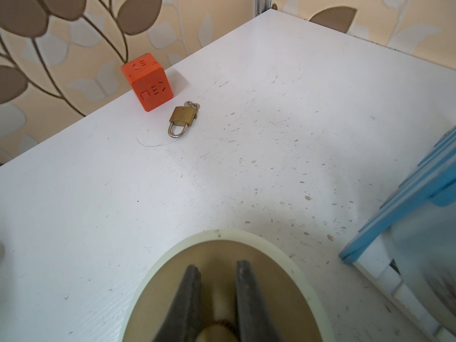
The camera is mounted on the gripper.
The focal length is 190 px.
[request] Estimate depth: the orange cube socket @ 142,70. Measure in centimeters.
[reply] 31.9 cm from the camera.
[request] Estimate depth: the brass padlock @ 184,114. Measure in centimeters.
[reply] 31.8 cm from the camera.
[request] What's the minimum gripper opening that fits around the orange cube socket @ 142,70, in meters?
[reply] About 0.058 m.
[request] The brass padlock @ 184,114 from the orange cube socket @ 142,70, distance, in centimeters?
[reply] Around 9.8 cm, point to point.
